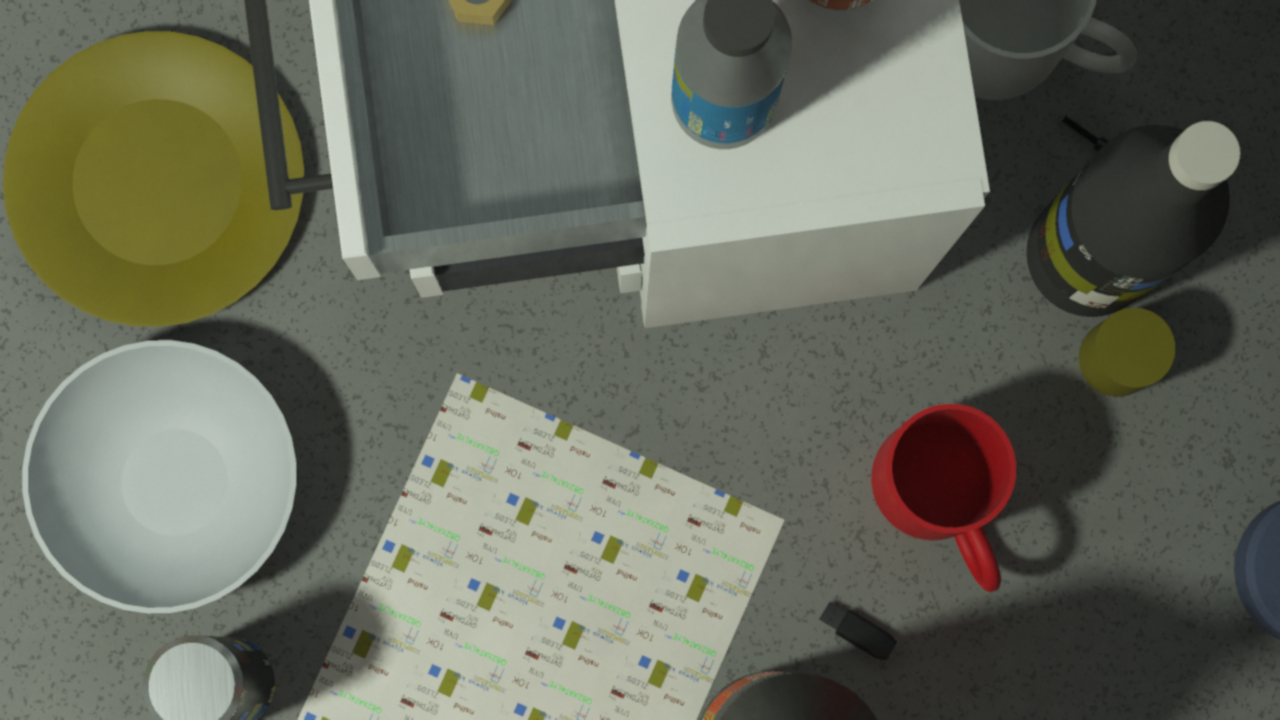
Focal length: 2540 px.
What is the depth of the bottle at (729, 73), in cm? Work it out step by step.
Actual span: about 4.9 cm
Edge pixels: (673, 68), (784, 78)
Span in the image = sqrt((784 - 673)^2 + (78 - 68)^2) = 111 px
Distance from the camera = focal length * actual span / span in the image = 2540 * 4.9 / 111 = 112.1 cm
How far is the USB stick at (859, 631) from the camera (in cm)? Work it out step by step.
Actual span: about 4.5 cm
Edge pixels: (824, 610), (891, 651)
Span in the image = sqrt((891 - 824)^2 + (651 - 610)^2) = 79 px
Distance from the camera = focal length * actual span / span in the image = 2540 * 4.5 / 79 = 144.7 cm
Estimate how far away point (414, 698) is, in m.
1.466
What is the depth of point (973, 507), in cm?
147.8
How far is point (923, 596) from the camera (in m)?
1.476
